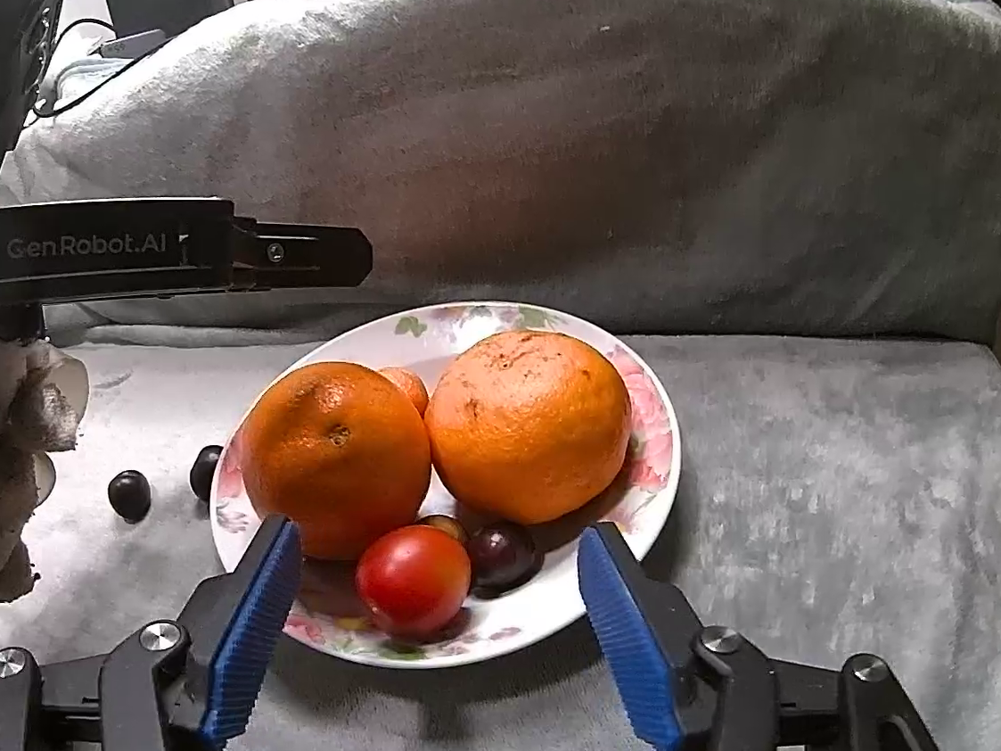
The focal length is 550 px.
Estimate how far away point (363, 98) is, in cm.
22.7
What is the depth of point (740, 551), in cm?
16.8
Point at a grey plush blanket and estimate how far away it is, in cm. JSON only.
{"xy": [874, 496], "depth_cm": 16.4}
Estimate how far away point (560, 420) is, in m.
0.161
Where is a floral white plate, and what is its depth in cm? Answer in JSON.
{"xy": [423, 339], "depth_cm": 26.8}
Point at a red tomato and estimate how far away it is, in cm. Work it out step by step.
Pixel: (414, 576)
Edges: (367, 606), (466, 553)
Span in the image = √((466 - 367)² + (606 - 553)²) = 112 px
True span ≈ 3.1 cm
Depth = focal length · true span / span in the image = 550 · 3.1 / 112 = 15.2 cm
